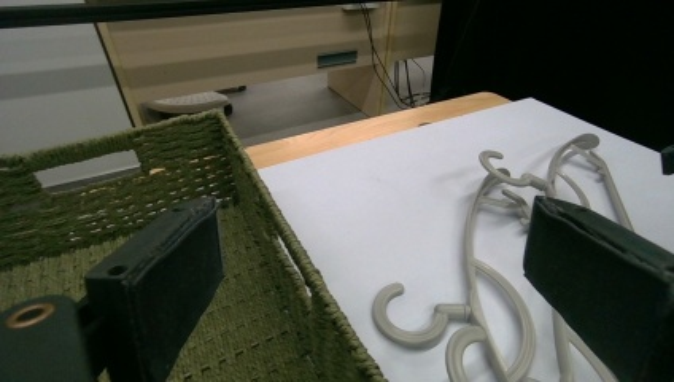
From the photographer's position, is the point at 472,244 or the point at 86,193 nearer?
the point at 86,193

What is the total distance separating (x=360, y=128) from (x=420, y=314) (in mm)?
367

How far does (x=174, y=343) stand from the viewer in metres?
0.07

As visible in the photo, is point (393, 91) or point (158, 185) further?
point (393, 91)

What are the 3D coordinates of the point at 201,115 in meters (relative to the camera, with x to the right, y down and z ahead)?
(-0.131, -0.073, 0.334)

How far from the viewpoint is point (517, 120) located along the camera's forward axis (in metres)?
0.62

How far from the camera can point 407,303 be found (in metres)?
0.31

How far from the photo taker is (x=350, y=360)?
16.1cm

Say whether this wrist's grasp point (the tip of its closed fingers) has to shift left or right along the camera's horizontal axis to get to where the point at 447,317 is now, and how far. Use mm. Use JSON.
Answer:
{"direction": "right", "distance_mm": 85}

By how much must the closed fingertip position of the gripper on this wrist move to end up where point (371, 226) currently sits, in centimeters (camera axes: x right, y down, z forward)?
(2.9, 3.4, 27.3)

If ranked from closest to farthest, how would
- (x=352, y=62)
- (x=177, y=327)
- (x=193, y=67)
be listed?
(x=177, y=327) < (x=193, y=67) < (x=352, y=62)

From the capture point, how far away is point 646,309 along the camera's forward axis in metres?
0.06

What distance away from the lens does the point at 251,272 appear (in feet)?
1.06

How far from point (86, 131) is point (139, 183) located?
1121mm

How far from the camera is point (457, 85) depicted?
1.44 meters

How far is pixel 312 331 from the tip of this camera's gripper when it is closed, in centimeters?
14.7

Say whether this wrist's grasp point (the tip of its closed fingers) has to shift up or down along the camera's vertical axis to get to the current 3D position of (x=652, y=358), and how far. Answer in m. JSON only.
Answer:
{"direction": "down", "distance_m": 0.024}

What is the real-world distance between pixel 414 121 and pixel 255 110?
4.775 feet

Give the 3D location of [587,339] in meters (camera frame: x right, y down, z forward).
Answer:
(0.056, 0.033, 0.076)

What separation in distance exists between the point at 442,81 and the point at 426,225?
4.270 ft

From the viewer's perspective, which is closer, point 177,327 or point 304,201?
point 177,327

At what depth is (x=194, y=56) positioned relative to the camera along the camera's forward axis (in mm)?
1286

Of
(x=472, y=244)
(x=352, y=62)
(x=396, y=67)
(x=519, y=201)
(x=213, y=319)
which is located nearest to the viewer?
(x=213, y=319)

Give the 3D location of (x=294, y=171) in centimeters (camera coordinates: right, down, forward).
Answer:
(-5.5, -2.6, 46.6)

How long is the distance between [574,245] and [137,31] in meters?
1.41

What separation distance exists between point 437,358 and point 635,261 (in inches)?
9.43

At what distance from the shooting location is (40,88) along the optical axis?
3.524 ft
